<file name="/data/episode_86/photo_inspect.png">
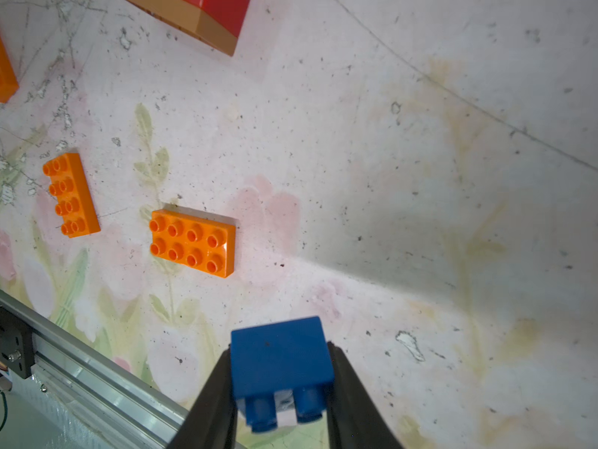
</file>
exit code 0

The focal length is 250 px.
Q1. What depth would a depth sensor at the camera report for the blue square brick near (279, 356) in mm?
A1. 82

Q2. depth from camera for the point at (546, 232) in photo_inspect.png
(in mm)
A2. 115

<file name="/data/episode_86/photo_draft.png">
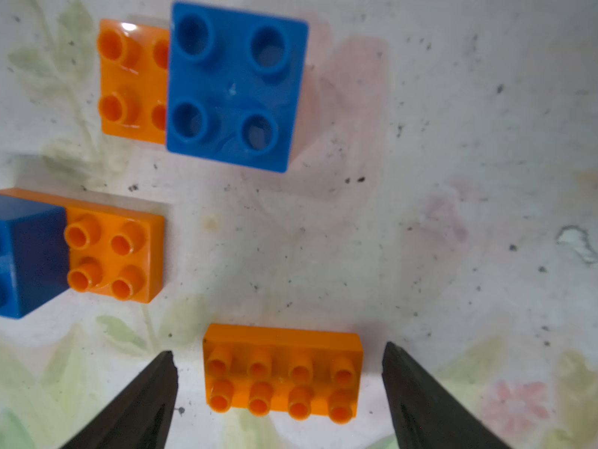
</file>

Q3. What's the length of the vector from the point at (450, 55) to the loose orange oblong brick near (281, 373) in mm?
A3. 120

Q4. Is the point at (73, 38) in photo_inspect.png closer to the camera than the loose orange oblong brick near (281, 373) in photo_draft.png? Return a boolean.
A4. False

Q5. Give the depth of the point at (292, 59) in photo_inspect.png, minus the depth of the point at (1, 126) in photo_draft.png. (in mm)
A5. 45

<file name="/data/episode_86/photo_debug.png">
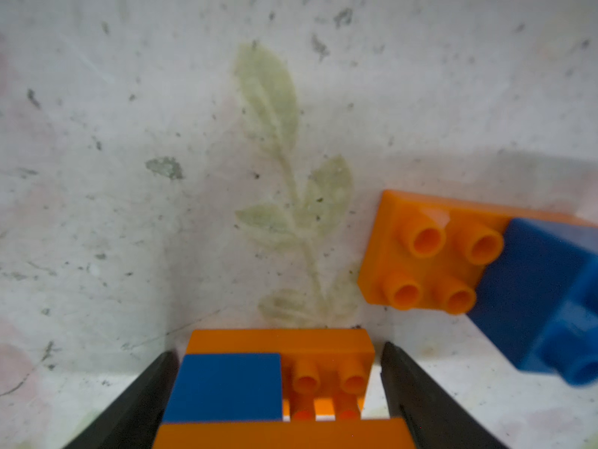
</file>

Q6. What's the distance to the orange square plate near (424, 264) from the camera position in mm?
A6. 74

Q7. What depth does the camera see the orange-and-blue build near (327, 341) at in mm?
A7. 89

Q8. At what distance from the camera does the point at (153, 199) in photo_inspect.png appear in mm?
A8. 179

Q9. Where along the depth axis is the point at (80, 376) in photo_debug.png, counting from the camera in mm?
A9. 92

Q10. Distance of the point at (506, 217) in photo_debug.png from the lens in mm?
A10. 72

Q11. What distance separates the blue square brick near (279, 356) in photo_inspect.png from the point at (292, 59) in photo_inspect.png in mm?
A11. 130

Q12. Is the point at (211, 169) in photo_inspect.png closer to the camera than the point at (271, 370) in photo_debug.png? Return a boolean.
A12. False

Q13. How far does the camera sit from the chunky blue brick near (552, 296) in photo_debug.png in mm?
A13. 62

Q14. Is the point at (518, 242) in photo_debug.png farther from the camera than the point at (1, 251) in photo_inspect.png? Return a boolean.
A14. False

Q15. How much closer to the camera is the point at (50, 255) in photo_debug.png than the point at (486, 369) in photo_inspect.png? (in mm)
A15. 62

